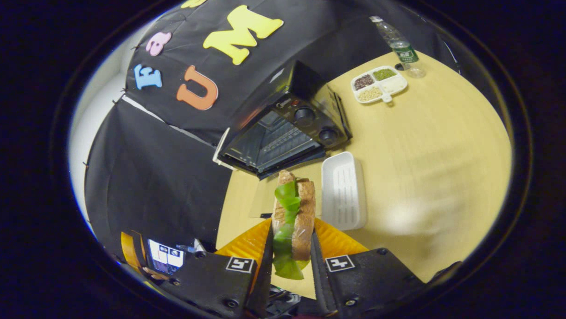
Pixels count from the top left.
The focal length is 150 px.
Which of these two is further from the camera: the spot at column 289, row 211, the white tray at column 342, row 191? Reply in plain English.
The white tray at column 342, row 191.
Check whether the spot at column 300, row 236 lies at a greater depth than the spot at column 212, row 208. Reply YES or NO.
NO
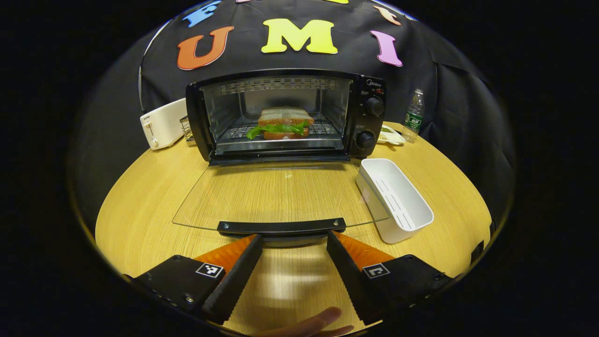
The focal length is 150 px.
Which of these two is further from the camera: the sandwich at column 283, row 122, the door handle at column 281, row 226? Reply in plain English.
The sandwich.
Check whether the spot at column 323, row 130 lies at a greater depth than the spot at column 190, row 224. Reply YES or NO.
YES
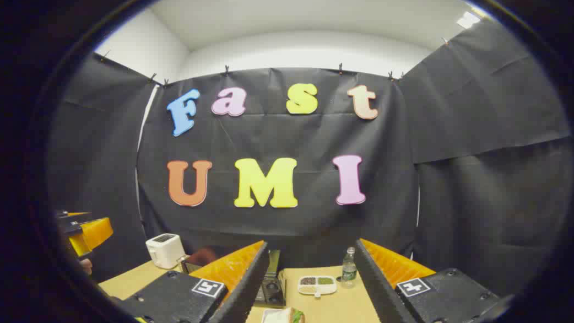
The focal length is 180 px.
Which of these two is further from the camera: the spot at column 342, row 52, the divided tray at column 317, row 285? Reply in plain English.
The spot at column 342, row 52.
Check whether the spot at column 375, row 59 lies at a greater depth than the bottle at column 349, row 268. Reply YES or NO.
YES
